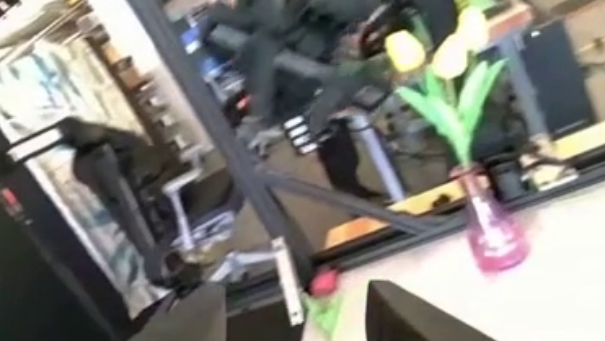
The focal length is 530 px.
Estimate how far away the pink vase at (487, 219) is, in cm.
72.5
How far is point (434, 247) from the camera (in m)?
0.87
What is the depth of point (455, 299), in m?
0.73
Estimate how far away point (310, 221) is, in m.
1.09
